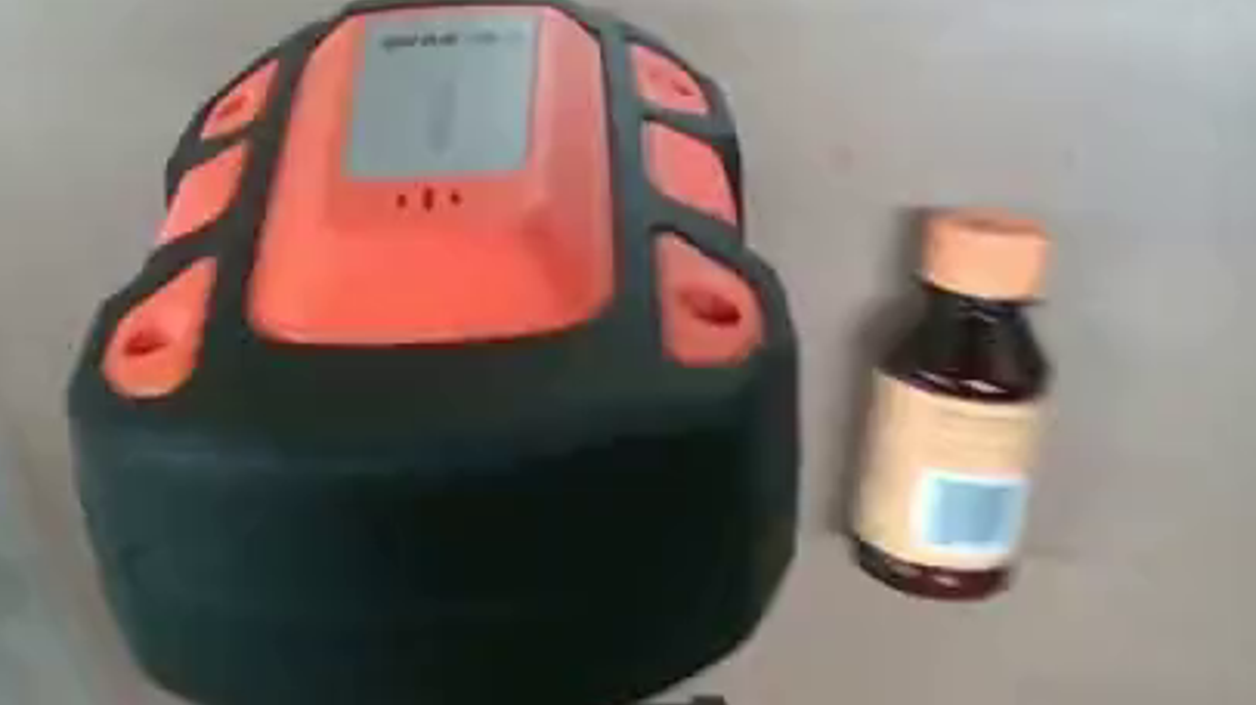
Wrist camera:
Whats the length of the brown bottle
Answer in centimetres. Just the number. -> 10.0
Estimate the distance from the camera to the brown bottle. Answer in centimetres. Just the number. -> 29.8
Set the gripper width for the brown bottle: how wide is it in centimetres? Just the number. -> 4.4
